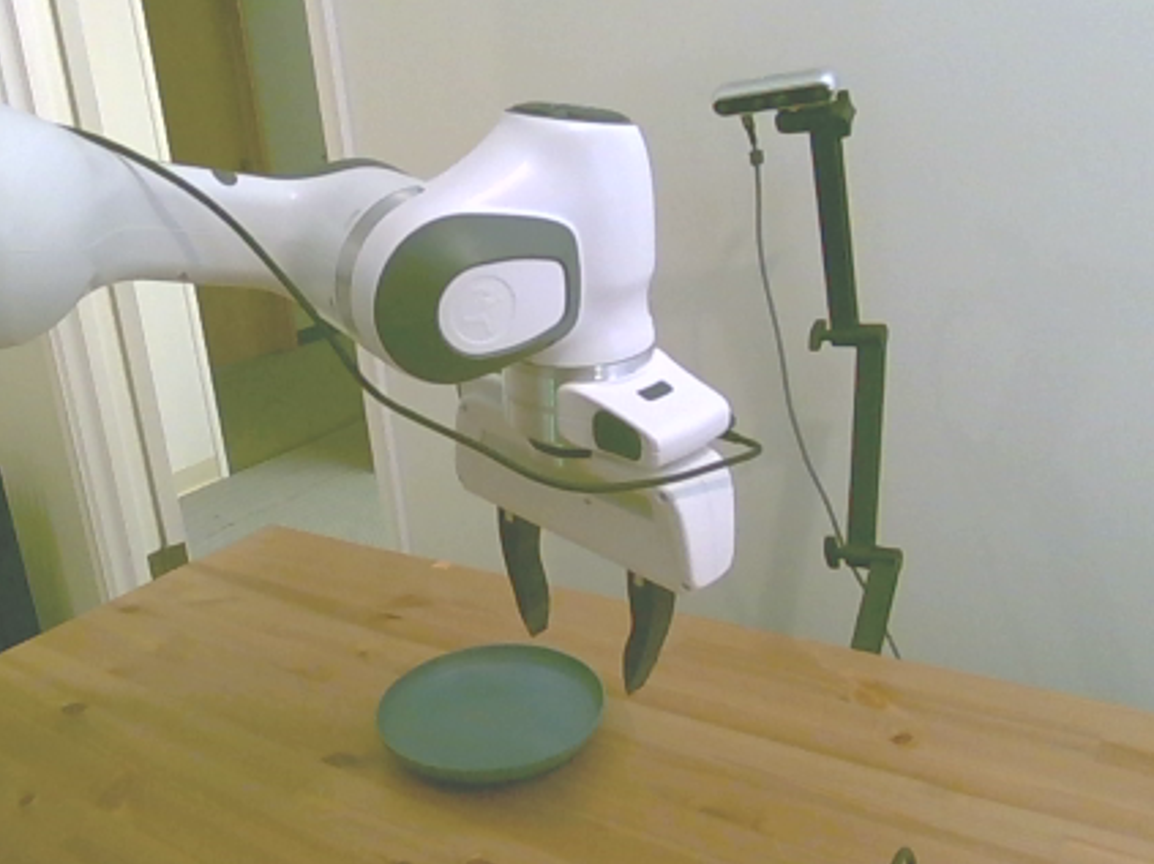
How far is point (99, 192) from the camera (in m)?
0.45
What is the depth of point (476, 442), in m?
0.69
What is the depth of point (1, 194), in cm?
39.6
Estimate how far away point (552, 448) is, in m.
0.61
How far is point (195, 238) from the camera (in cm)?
55.4
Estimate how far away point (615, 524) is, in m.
0.61
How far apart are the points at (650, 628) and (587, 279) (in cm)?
21.9
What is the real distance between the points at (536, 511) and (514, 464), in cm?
3.1
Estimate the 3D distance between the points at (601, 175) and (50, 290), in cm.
26.6
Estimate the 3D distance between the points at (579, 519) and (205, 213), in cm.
27.3
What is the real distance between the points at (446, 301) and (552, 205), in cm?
7.7
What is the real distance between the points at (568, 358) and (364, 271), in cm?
12.4
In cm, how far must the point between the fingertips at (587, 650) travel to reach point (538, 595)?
4.7
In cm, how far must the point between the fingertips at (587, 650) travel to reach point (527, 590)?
5.4
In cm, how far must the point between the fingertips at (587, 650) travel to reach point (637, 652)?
5.9
